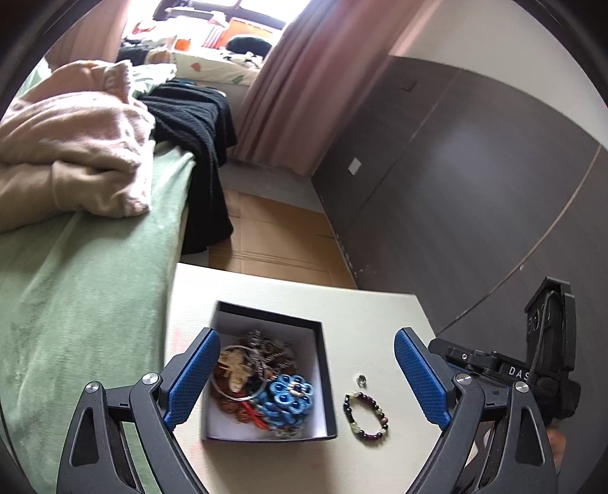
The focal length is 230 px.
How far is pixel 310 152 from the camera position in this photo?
1.462 metres

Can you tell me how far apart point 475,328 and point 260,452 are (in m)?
0.709

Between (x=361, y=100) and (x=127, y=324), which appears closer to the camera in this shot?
(x=127, y=324)

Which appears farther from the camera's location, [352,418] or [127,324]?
[352,418]

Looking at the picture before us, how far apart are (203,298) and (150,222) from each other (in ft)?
0.490

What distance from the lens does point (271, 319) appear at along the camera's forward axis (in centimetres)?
20.8

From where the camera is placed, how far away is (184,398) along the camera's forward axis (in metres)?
0.068

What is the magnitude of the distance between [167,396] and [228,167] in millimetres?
1490

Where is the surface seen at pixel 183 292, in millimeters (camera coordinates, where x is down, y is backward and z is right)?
(31, -233, -135)

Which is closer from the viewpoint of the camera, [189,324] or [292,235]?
[189,324]

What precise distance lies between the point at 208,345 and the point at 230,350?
4.44 inches

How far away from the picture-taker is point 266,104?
1122 millimetres

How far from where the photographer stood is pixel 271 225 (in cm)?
113.0

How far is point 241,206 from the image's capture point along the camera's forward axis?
3.705 ft

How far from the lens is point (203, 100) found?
70.8 centimetres

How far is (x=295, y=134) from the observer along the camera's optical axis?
1358 mm

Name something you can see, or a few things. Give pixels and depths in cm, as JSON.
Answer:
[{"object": "box", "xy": [323, 380], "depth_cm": 18.7}]

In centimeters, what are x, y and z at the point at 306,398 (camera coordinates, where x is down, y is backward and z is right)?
(11.7, -18.2, 0.0)
